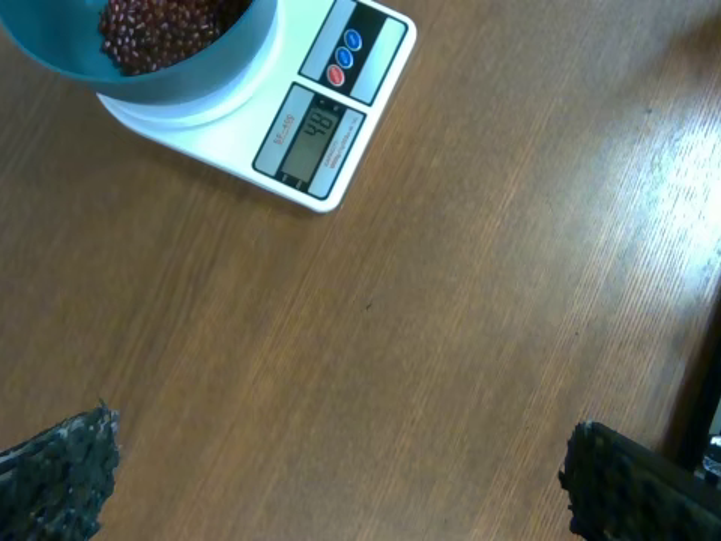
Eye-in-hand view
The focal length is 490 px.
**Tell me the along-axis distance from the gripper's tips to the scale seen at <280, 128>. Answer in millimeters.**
About 269 mm

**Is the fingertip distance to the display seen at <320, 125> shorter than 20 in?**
Yes

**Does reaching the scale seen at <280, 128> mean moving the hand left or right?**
Left

